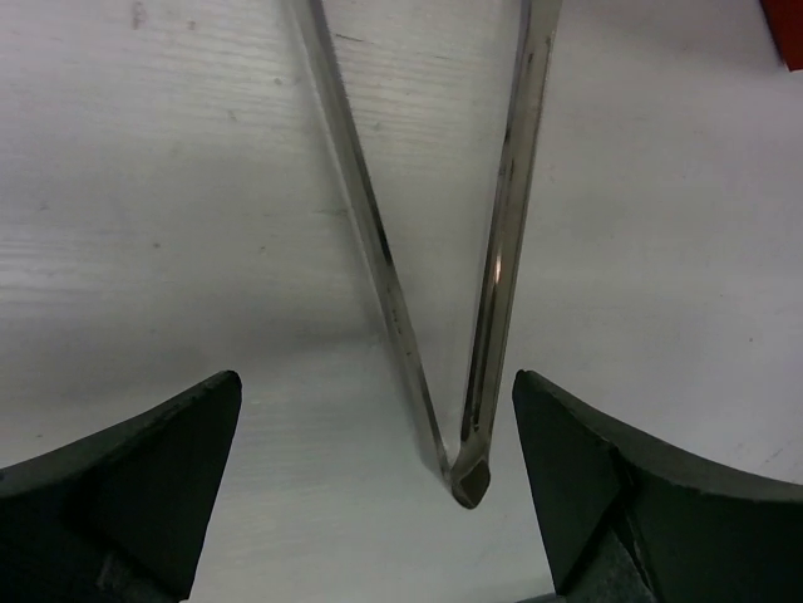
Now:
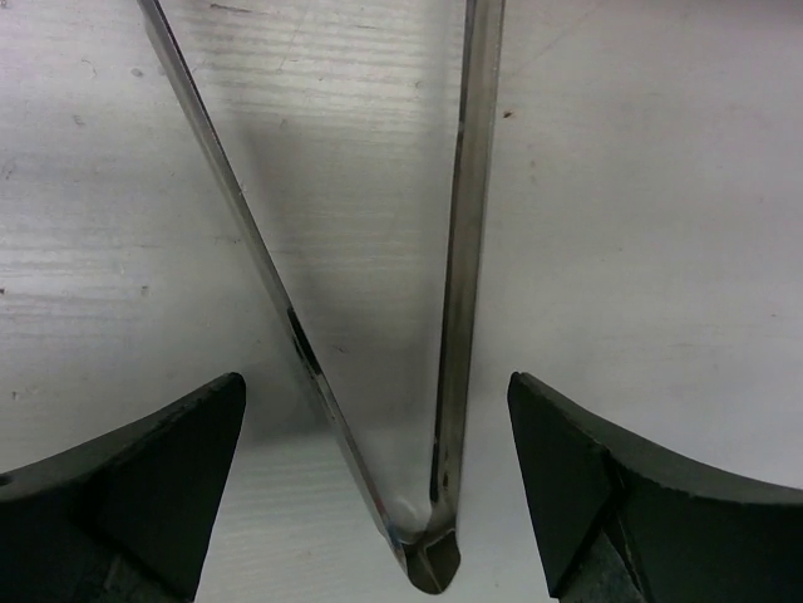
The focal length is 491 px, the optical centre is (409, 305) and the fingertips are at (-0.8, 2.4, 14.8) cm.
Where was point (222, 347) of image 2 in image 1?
[315, 298]
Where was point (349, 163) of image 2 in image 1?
[422, 159]
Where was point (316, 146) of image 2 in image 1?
[399, 144]
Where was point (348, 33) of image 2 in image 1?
[429, 61]
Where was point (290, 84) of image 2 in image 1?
[385, 97]
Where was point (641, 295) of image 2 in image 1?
[626, 275]
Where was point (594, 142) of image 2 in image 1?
[599, 151]
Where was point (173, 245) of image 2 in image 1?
[288, 215]
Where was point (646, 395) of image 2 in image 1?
[628, 356]
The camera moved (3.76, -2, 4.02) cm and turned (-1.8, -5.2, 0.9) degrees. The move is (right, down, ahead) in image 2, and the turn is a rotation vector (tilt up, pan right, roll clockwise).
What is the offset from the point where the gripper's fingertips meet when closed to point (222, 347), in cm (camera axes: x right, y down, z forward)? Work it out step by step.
Same point in image 1: (315, 298)
Lens distortion: small
With the camera's turn undone = (315, 298) rotated by (1.8, 5.2, -0.9) degrees = (360, 284)
Parallax in x = 360 - 222 = 138 px
Pixels from centre = 360 - 409 = -49 px
Depth = (focal length * move right - pixels from centre * move ahead) / parallax = (491 * 3.76 - (-49) * 4.02) / 138 = (1846.16 - (-196.98)) / 138 = 2043.14 / 138 = 14.8 cm
Right of the camera = (x - centre x) * depth / focal length = (222 - 409) * 14.8 / 491 = -5.6 cm
Down from the camera = (y - centre y) * depth / focal length = (347 - 305) * 14.8 / 491 = 1.3 cm
From the fingertips = (right, down, depth) - fingertips = (-5.6, 1.3, 14.8) - (-0.8, 2.4, 14.8) = (-4.8, -1.1, 0.0) cm
Would closing now pinch that exact spot? maybe
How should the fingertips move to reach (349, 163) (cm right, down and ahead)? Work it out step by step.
Same point in image 1: (422, 159)
Lens distortion: small
With the camera's turn undone = (422, 159) rotated by (1.8, 5.2, -0.9) degrees = (465, 141)
Parallax in x = 465 - 349 = 116 px
Pixels from centre = 465 - 409 = 56 px
Depth = (focal length * move right - pixels from centre * move ahead) / parallax = (491 * 3.76 - 56 * 4.02) / 116 = (1846.16 - 225.12) / 116 = 1621.04 / 116 = 14.0 cm
Right of the camera = (x - centre x) * depth / focal length = (349 - 409) * 14.0 / 491 = -1.7 cm
Down from the camera = (y - centre y) * depth / focal length = (163 - 305) * 14.0 / 491 = -4.0 cm
From the fingertips = (right, down, depth) - fingertips = (-1.7, -4.0, 14.0) - (-0.8, 2.4, 14.8) = (-0.9, -6.4, -0.8) cm
Would closing now pinch that exact spot? no
